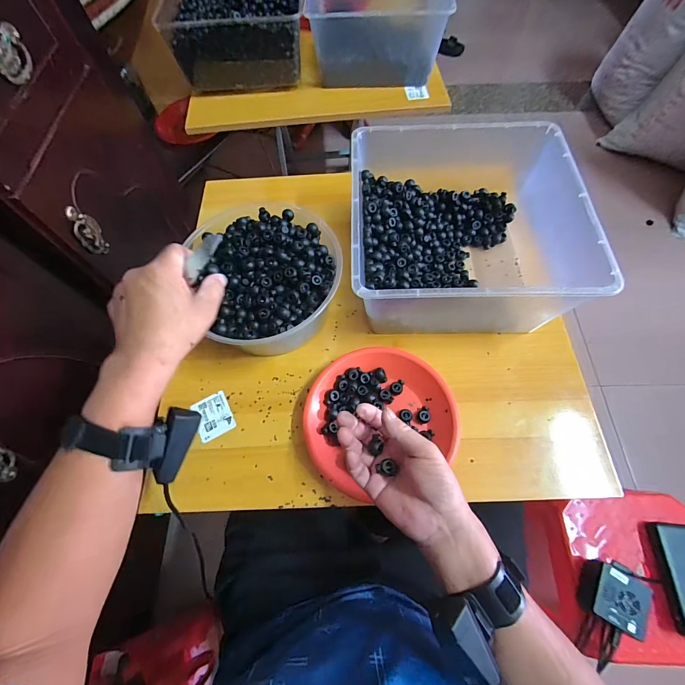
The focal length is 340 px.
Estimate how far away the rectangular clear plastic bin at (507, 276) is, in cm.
50.1
